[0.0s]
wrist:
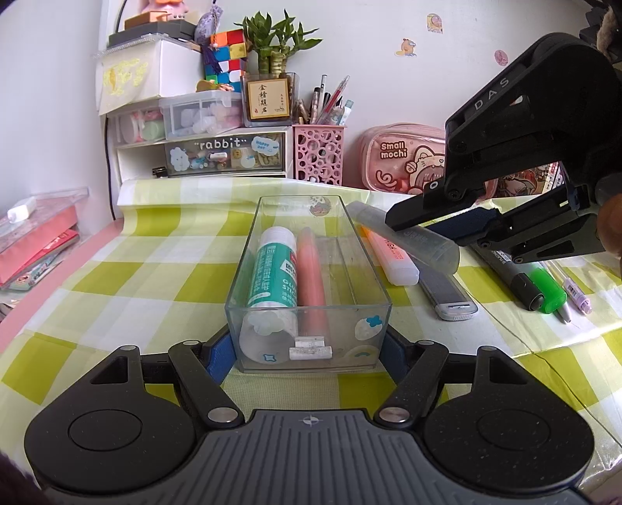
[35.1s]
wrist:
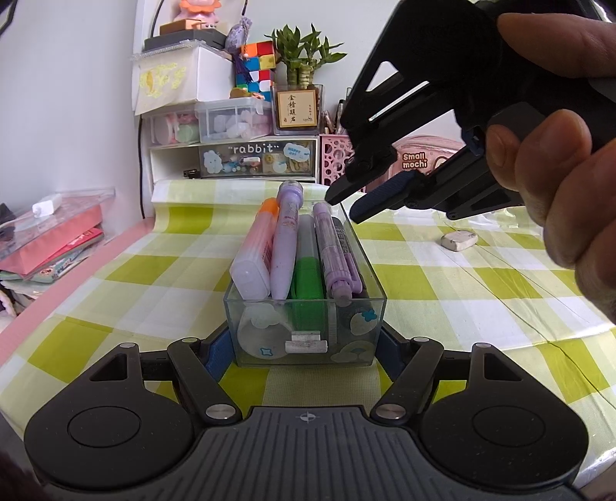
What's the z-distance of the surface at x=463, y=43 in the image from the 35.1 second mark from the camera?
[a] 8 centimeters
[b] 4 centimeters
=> a
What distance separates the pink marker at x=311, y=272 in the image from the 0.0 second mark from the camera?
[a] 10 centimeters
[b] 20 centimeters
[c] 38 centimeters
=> b
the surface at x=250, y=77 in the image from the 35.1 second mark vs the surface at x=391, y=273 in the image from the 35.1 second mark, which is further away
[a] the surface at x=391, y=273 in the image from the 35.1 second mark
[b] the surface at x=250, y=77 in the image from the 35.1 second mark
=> b
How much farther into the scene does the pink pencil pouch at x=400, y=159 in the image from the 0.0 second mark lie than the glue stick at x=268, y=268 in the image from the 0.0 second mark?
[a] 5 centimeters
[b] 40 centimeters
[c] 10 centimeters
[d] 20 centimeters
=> d
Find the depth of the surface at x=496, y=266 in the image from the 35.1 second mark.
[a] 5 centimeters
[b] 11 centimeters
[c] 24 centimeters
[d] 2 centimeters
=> c
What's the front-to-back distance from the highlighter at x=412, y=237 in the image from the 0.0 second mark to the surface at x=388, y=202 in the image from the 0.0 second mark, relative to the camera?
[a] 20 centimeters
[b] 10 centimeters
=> a
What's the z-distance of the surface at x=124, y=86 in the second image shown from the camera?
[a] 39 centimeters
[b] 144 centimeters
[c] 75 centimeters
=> a
